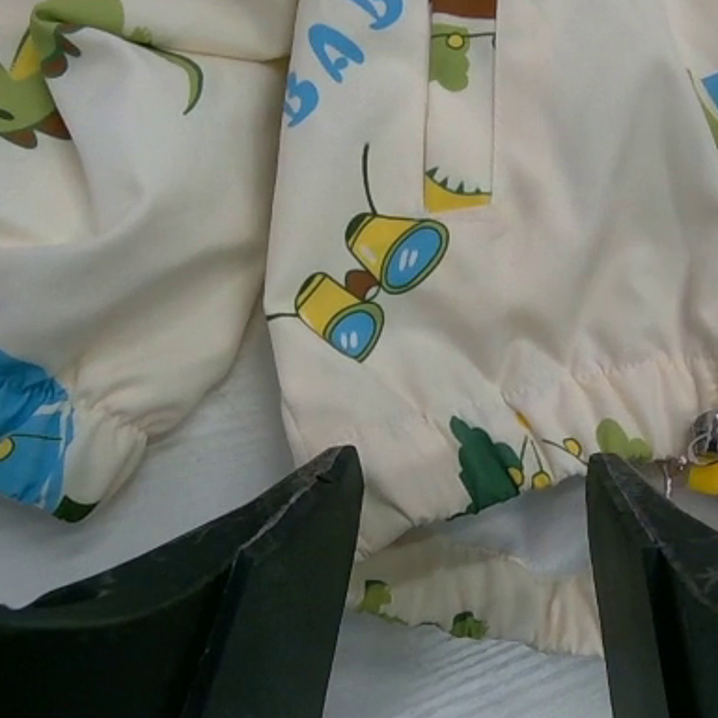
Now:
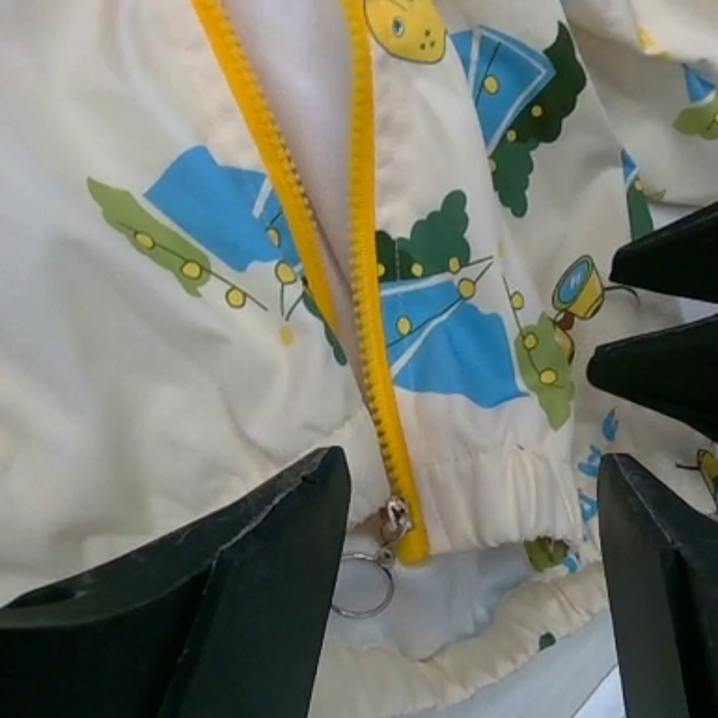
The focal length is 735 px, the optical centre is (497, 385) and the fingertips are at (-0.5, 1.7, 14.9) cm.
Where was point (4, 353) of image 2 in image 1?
[554, 133]
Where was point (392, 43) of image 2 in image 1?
out of view
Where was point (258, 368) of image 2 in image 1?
out of view
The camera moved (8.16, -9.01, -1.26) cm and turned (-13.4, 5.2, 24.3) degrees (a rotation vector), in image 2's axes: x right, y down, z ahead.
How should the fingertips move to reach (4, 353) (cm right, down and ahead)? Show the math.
In image 1: (554, 133)
Lens distortion: small
With the camera's turn undone = (554, 133) rotated by (13.4, -5.2, -24.3) degrees = (330, -63)
Disparity in y = -63 - 353 = -416 px
Pixels from centre = -63 - 385 = -448 px
Depth = (focal length * move down - pixels from centre * move ahead) / disparity = (735 * (-9.01) - (-448) * (-1.26)) / (-416) = (-6622.35 - 564.48) / (-416) = -7186.83 / (-416) = 17.3 cm
Right of the camera ~ -11.8 cm
Down from the camera ~ -0.8 cm
Offset = (right, down, depth) - fingertips = (-11.8, -0.8, 17.3) - (-0.5, 1.7, 14.9) = (-11.3, -2.5, 2.4) cm
Between the fingers? no
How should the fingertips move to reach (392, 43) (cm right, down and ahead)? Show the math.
In image 1: out of view, so can't triangulate
Estimated depth ~ 20.0 cm
Right of the camera = (x - centre x) * depth / focal length = (392 - 497) * 20.0 / 735 = -2.9 cm
Down from the camera = (y - centre y) * depth / focal length = (43 - 385) * 20.0 / 735 = -9.3 cm
Offset = (right, down, depth) - fingertips = (-2.9, -9.3, 20.0) - (-0.5, 1.7, 14.9) = (-2.4, -11.0, 5.1) cm
Between the fingers? no
